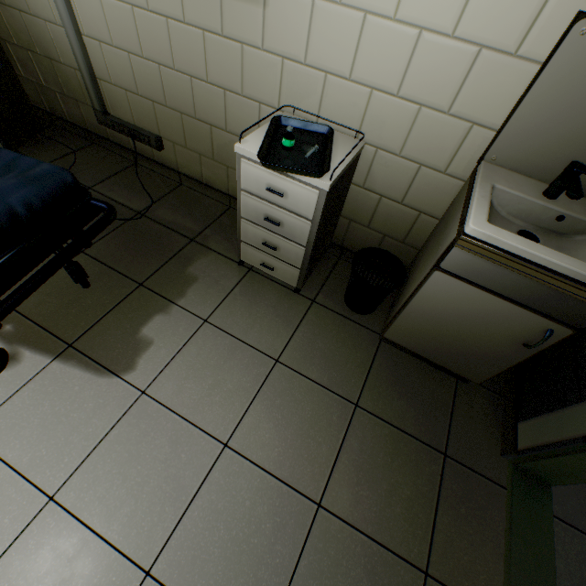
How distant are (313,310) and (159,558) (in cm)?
138

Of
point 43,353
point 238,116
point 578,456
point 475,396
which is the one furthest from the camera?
point 238,116

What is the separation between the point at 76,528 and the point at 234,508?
24.2 inches

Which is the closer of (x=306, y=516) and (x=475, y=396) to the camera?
(x=306, y=516)

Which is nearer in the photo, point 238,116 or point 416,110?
point 416,110

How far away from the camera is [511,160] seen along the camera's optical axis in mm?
1360

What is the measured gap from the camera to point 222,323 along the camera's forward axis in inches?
70.4

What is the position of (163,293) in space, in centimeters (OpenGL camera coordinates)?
(-82, 0, -186)

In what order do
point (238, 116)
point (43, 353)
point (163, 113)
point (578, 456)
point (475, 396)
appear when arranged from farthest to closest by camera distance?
1. point (163, 113)
2. point (238, 116)
3. point (475, 396)
4. point (43, 353)
5. point (578, 456)

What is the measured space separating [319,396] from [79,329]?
54.7 inches

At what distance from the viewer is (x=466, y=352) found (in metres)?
1.54

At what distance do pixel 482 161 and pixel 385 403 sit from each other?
1.32m

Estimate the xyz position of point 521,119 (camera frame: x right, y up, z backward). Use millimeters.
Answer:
(973, 739, -1248)

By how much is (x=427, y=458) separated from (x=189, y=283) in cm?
170

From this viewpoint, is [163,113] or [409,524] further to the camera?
[163,113]

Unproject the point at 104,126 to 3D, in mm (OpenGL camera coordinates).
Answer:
(-1614, 1426, -2514)

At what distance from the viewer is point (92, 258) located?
6.37ft

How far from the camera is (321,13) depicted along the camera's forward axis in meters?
1.32

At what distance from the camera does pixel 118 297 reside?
180 centimetres

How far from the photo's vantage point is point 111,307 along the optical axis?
1.75m

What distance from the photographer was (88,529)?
1163 mm

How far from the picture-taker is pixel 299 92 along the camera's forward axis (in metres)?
1.60

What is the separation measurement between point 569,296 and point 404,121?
1.05 metres
